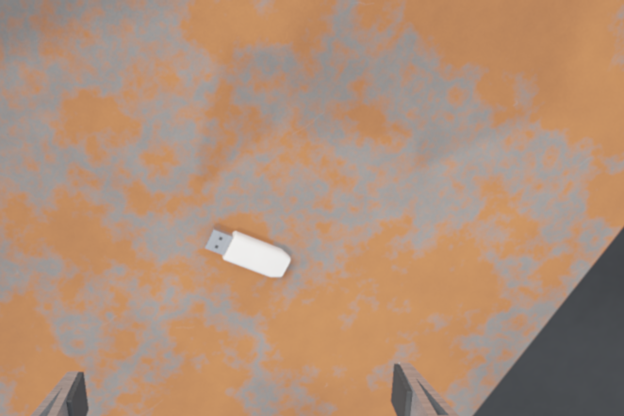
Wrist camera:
Q1. How far off is the plug from the hand's fingertips? Use cm.
A1. ~13.1 centimeters.

Q2. Pixel <319, 386>: left or right of the hand?
A2. Right.

Q3. For a straight-on approach to pixel <169, 168>, what lateral and vertical repositioning does the gripper need first? Use cm.
A3. 3.5 centimeters to the left / 3.9 centimeters up.

Q4. Checking alignment with pixel <169, 6>: does the arm go left or right?
A4. Left.

Q5. Determine, in the wrist camera frame, whether the TCP must shift up or down to point straight at pixel <169, 6>.
A5. Up.

Q6. How far from the camera would you say pixel <169, 168> is? Use cm.
A6. ~29.6 centimeters.

